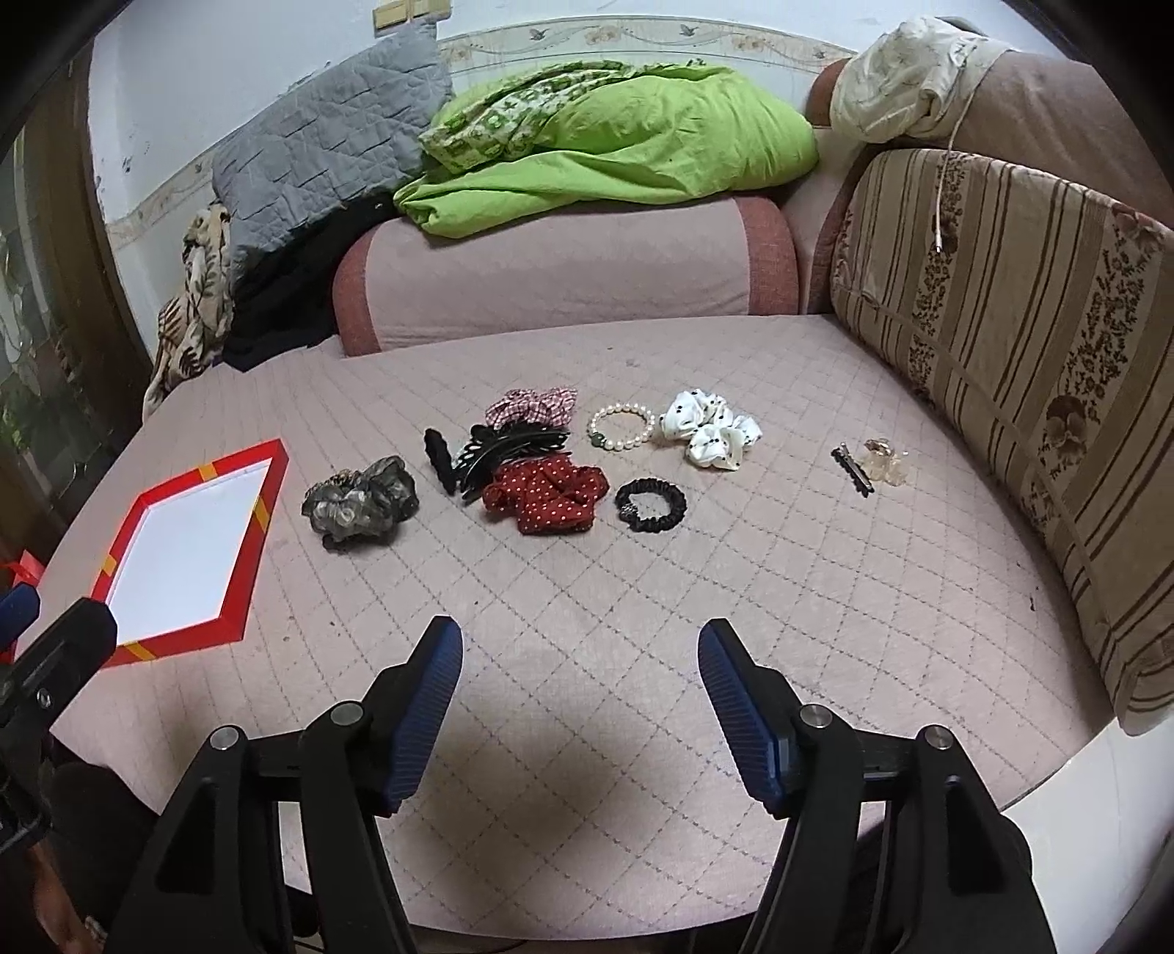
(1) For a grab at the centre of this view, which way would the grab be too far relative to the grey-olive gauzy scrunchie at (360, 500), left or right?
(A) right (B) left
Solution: A
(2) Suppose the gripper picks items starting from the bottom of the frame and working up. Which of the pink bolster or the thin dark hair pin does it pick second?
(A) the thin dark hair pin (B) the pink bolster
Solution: B
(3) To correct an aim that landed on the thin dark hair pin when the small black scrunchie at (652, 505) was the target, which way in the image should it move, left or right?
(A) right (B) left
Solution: B
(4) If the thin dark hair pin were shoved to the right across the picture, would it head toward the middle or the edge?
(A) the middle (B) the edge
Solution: B
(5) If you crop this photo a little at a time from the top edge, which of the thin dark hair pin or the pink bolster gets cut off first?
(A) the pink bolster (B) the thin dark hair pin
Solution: A
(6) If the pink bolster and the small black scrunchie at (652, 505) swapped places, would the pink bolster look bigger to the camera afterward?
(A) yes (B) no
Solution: A
